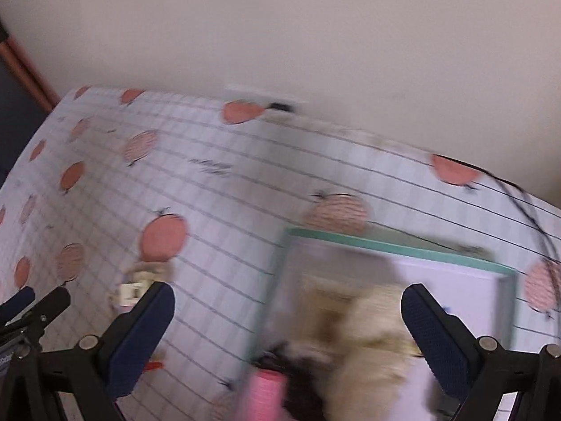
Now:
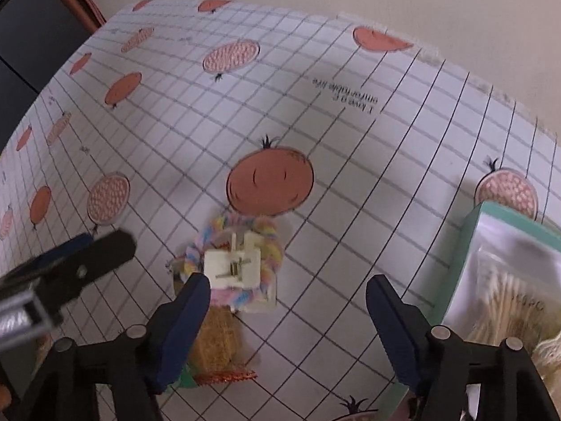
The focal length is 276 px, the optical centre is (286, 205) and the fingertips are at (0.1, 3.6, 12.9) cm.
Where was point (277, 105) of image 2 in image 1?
[167, 183]
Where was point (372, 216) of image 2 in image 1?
[225, 253]
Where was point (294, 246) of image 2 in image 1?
[178, 278]
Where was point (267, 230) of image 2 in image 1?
[158, 270]
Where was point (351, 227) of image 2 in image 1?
[212, 262]
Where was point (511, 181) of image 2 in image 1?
[339, 203]
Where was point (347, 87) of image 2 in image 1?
[212, 160]
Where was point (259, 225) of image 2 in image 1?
[154, 268]
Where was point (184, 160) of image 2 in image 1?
[114, 230]
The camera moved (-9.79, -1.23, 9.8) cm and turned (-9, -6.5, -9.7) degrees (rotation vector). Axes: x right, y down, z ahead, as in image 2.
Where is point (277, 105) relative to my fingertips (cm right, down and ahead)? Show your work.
Match in image 1: (167, 183)
Lens distortion: too large to triangulate
Depth ~ 24.4 cm
Right of the camera ~ -0.8 cm
Down from the camera ~ -9.3 cm
Offset = (right, down, depth) - fingertips = (-0.8, -9.3, 24.4) - (0.1, 3.6, 12.9) = (-0.9, -12.9, 11.5) cm
Would closing now pinch that exact spot? no
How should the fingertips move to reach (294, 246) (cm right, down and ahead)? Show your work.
Match in image 1: (178, 278)
Lens distortion: too large to triangulate
Depth ~ 19.6 cm
Right of the camera = (x - centre x) * depth / focal length = (294 - 286) * 19.6 / 276 = 0.6 cm
Down from the camera = (y - centre y) * depth / focal length = (246 - 205) * 19.6 / 276 = 2.9 cm
Offset = (right, down, depth) - fingertips = (0.6, 2.9, 19.6) - (0.1, 3.6, 12.9) = (0.5, -0.7, 6.7) cm
Would closing now pinch that exact spot? no
